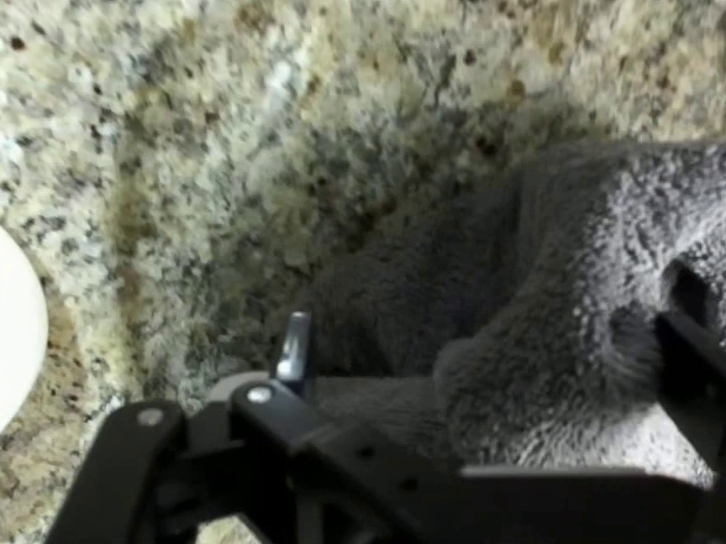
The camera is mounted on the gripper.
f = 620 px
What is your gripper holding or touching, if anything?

Your gripper appears to be touching a soft grey cloth.

Pick the farther one: the surface at column 326, row 256 or the surface at column 600, row 415.

I'd go with the surface at column 326, row 256.

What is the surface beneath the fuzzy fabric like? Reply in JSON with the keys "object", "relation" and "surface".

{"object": "grey fuzzy cloth", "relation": "on", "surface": "speckled stone countertop"}

the depth at the surface at column 284, row 171 in inches?

About 10.2 inches from the camera.

What's the depth to the surface at column 121, row 536 in inches?

Depth: 3.2 inches.

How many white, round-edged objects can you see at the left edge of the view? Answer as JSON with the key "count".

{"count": 1}

closer one? the crumpled grey towel at column 568, row 311 / the surface at column 523, row 88

Going with the crumpled grey towel at column 568, row 311.

